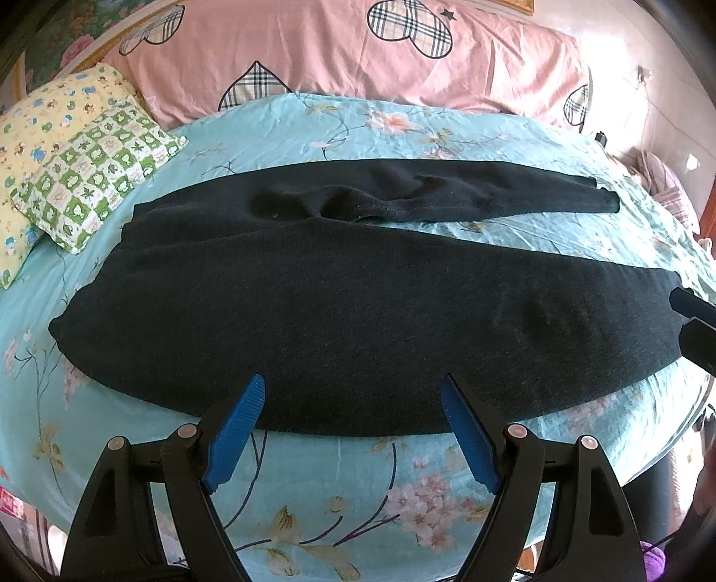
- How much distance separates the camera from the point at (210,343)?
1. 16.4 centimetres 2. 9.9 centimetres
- 1
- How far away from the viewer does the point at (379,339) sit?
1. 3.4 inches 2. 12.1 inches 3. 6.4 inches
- 3
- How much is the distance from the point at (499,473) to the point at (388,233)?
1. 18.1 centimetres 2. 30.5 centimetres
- 1
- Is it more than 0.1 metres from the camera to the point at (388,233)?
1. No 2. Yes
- 2
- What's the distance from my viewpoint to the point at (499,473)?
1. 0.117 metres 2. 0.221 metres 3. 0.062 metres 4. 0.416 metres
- 3
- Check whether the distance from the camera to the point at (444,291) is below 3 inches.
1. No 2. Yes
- 1
